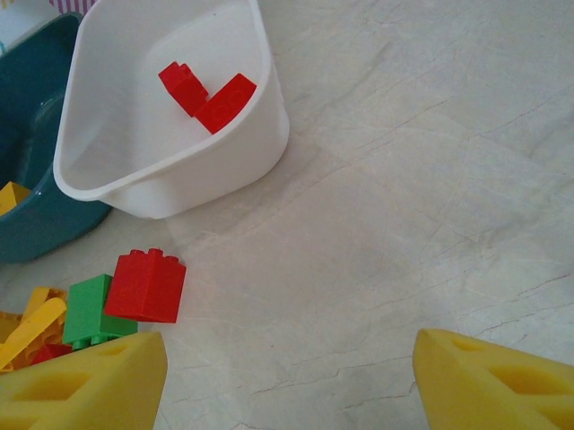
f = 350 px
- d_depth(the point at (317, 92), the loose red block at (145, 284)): 50mm
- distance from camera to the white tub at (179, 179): 213mm
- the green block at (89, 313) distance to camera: 220mm
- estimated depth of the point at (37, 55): 379mm
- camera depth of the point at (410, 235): 191mm
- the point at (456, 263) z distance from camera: 176mm
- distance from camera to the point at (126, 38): 345mm
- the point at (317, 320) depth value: 193mm
